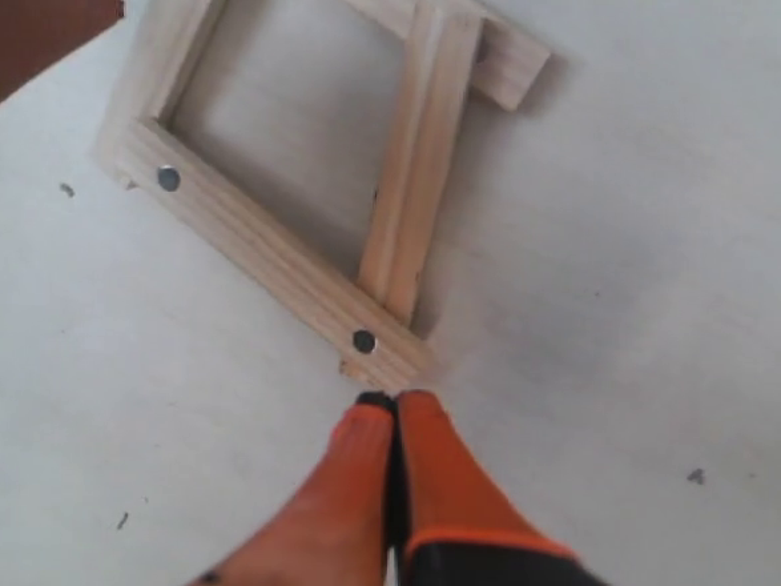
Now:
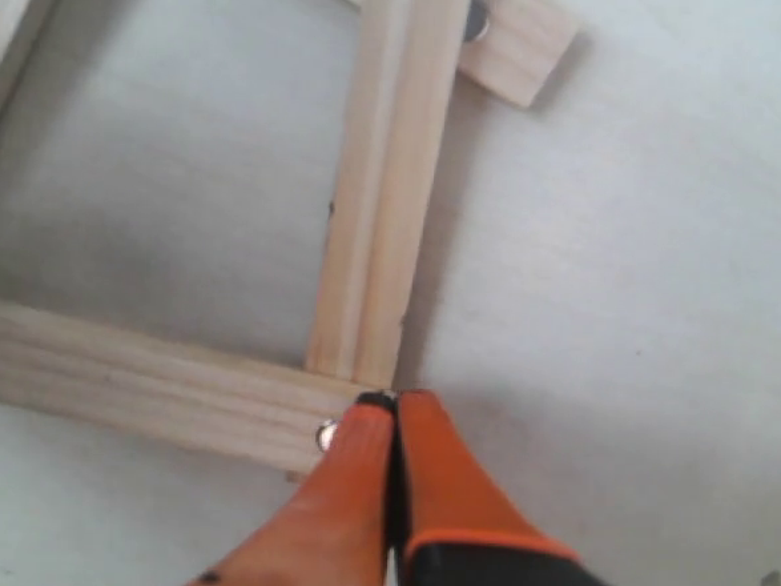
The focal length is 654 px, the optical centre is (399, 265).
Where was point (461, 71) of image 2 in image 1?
[472, 87]
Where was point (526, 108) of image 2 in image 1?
[515, 110]
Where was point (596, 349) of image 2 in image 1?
[567, 287]
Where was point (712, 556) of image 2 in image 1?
[651, 448]
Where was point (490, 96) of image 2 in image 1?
[494, 101]
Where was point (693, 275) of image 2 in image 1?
[642, 237]
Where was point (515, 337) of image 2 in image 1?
[508, 274]
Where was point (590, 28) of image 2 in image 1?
[566, 54]
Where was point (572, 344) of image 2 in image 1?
[550, 282]
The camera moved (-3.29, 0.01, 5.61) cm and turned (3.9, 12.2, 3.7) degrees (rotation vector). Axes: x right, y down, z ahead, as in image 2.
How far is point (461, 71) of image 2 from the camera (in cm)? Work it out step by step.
In image 1: (472, 87)
Lens distortion: small
With the camera's turn undone = (472, 87) rotated by (-3.9, -12.2, -3.7) degrees = (322, 134)
Shift in x = 322 - 461 = -139 px
Pixels from centre = 322 - 399 = -77 px
Depth = (focal length * move right - pixels from centre * move ahead) / shift = (654 * (-3.29) - (-77) * 5.61) / (-139) = (-2151.66 - (-431.97)) / (-139) = -1719.69 / (-139) = 12.4 cm
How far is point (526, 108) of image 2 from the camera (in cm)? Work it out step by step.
In image 1: (515, 110)
Lens distortion: small
With the camera's turn undone = (515, 110) rotated by (-3.9, -12.2, -3.7) degrees = (365, 156)
Shift in x = 365 - 526 = -161 px
Pixels from centre = 365 - 399 = -34 px
Depth = (focal length * move right - pixels from centre * move ahead) / shift = (654 * (-3.29) - (-34) * 5.61) / (-161) = (-2151.66 - (-190.74)) / (-161) = -1960.92 / (-161) = 12.2 cm
